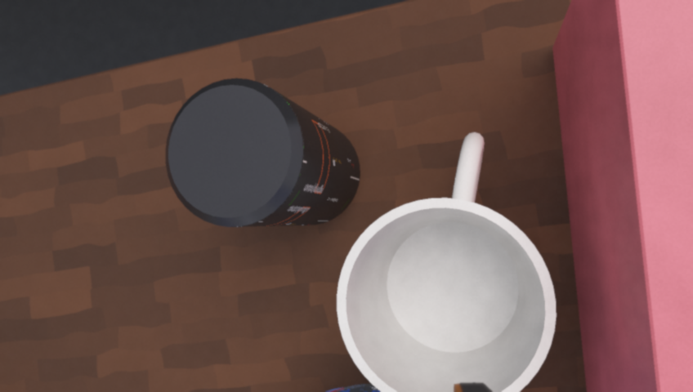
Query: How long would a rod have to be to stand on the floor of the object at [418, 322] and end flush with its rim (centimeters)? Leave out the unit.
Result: 7.7
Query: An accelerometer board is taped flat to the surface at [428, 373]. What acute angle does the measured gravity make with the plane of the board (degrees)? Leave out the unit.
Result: 5
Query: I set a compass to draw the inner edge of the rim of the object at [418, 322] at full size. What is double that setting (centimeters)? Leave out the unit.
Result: 9.0
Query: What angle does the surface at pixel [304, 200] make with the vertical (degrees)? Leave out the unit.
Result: 0
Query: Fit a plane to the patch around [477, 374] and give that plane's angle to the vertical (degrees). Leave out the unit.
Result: 5
